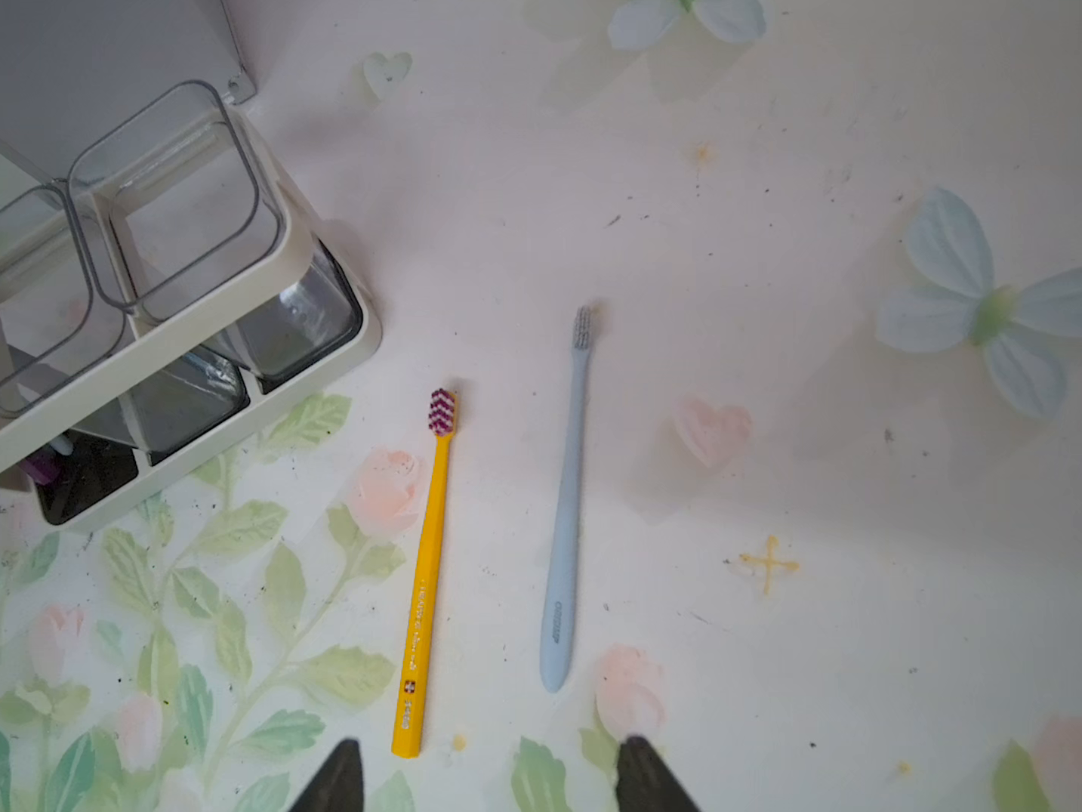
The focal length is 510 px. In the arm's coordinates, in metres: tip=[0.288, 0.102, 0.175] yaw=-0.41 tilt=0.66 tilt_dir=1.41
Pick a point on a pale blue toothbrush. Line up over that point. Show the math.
Pale blue toothbrush: at (556, 649)
Spot straight below the gripper: (553, 639)
Error right in the image ≈ 0.001 m
Error up in the image ≈ -0.004 m
Image right, in the arm's axes = (cos(yaw), sin(yaw)) = (cos(-0.41), sin(-0.41)) = (0.917, -0.399)
Image up, in the arm's axes = (-sin(yaw), cos(yaw)) = (0.399, 0.917)
Move = error right × image right + error up × image up = 0.001 × (0.917, -0.399) + (-0.004) × (0.399, 0.917) = (-0.001, -0.004) m
Goal = tip + move = (0.288, 0.102) + (-0.001, -0.004) = (0.287, 0.098) m
Length of the move = √((-0.001)² + (-0.004)²) = 0.004 m
Lined up already (within 0.02 m)? 0.004 < 0.02, so yes
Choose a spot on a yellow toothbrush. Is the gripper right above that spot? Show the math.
Yellow toothbrush: at (445, 403)
Spot straight below the gripper: (553, 639)
Error right in the image ≈ -0.056 m
Error up in the image ≈ 0.113 m
Image right, in the arm's axes = (cos(yaw), sin(yaw)) = (cos(-0.41), sin(-0.41)) = (0.917, -0.399)
Image up, in the arm's axes = (-sin(yaw), cos(yaw)) = (0.399, 0.917)
Move = error right × image right + error up × image up = -0.056 × (0.917, -0.399) + 0.113 × (0.399, 0.917) = (-0.006, 0.126) m
Goal = tip + move = (0.288, 0.102) + (-0.006, 0.126) = (0.282, 0.228) m
Length of the move = √((-0.006)² + 0.126²) = 0.126 m
Lined up (within 0.02 m)? 0.126 ≥ 0.02, so no
